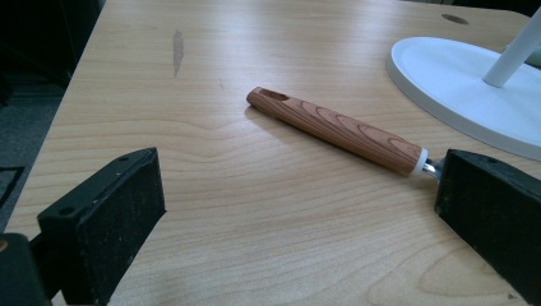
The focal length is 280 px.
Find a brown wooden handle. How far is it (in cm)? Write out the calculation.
Position in the image: (348, 133)
Edge pixels: (252, 90), (423, 165)
Size in pixels = sqrt((423 - 252)^2 + (165 - 90)^2) = 187 px
Actual size ≈ 11.9 cm
Distance from the camera = focal length * actual size / size in pixels = 280 * 11.9 / 187 = 17.8 cm
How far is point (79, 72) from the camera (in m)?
0.202
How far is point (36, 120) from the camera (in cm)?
113.3
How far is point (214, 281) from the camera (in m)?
0.114
